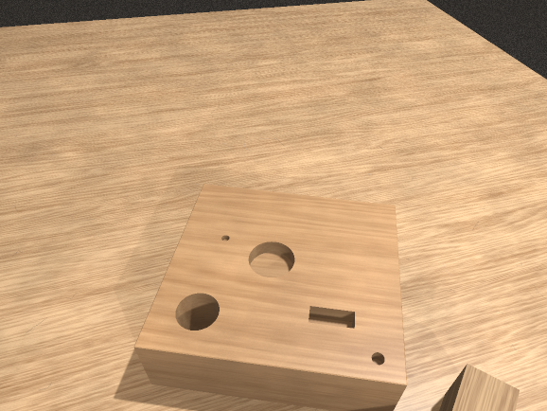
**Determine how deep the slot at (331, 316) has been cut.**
Approximately 12 millimeters.

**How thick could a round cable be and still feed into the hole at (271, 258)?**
Approximately 32 millimeters.

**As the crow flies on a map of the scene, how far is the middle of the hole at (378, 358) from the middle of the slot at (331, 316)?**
Approximately 37 millimeters.

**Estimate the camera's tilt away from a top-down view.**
Approximately 47 deg.

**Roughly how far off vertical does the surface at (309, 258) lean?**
Approximately 90 deg.

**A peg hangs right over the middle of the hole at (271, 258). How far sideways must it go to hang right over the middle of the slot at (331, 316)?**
Approximately 60 millimeters.

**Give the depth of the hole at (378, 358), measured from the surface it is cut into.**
Approximately 8 millimeters.

